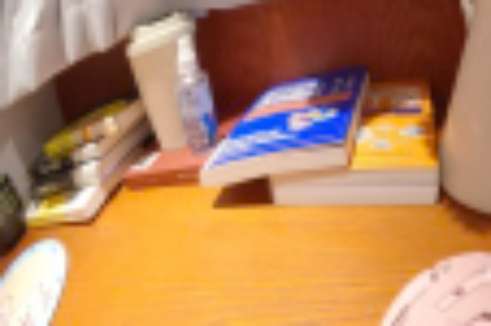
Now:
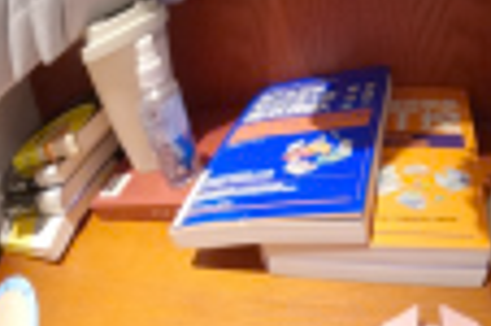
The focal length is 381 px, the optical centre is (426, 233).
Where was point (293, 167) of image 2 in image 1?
[294, 125]
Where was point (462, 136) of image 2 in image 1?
[421, 107]
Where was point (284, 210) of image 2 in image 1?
[288, 147]
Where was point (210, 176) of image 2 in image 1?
[232, 137]
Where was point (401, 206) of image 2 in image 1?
[374, 148]
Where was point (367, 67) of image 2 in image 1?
[349, 66]
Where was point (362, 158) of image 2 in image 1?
[345, 115]
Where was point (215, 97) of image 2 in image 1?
[230, 95]
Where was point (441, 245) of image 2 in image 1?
[401, 167]
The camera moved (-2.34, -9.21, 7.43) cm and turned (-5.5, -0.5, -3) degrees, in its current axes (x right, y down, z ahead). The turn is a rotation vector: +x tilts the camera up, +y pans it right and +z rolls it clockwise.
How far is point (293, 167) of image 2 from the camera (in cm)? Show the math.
In image 1: (294, 125)
Lens distortion: too large to triangulate
Depth by eye ≈ 24.7 cm
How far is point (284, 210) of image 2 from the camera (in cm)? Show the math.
In image 1: (288, 147)
Lens distortion: too large to triangulate
Depth by eye ≈ 21.7 cm
